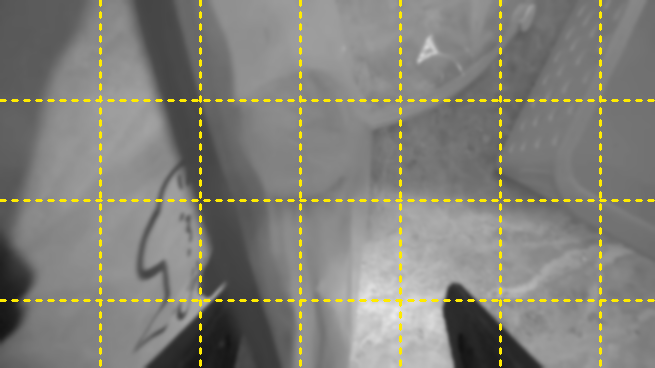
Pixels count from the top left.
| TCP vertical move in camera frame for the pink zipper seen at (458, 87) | Up |
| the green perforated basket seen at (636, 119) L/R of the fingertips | Right |
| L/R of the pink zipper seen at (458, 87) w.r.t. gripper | Right |
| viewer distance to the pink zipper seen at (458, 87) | 19.6 cm |
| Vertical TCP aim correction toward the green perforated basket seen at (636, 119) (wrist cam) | Up |
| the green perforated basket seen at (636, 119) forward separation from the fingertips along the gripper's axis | 10.9 cm |
